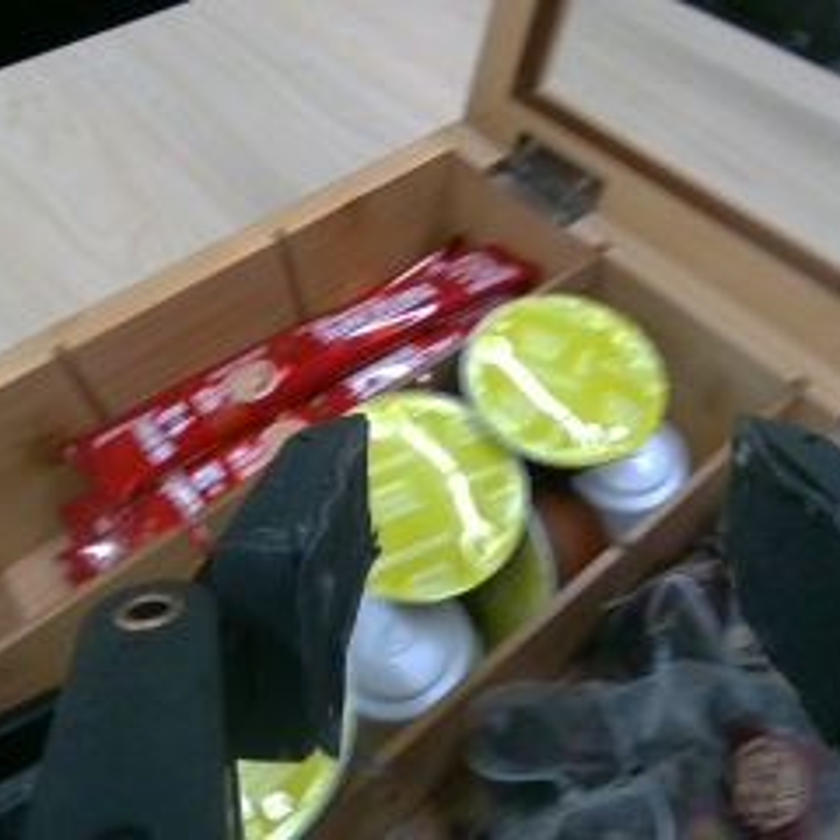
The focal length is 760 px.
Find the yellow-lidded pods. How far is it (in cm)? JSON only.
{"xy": [565, 376], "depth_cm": 19.8}
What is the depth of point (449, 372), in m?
0.205
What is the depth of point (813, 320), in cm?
20.1
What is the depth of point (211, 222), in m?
0.348
